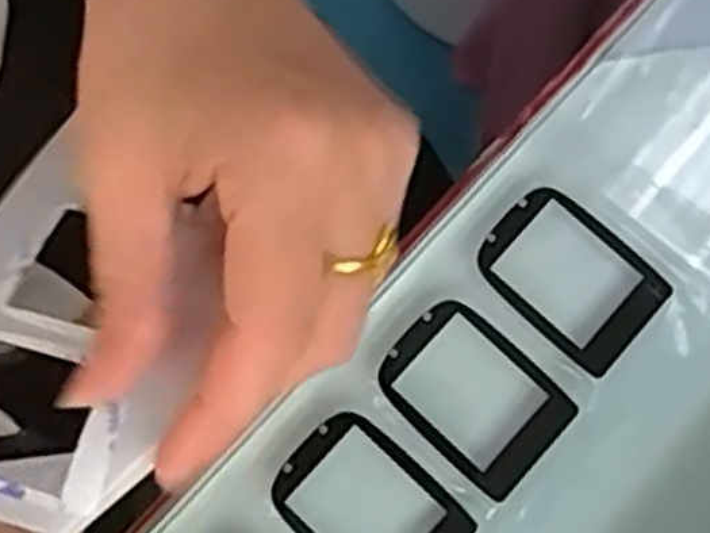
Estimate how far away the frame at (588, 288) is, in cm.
30.0
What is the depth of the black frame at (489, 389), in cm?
29.0
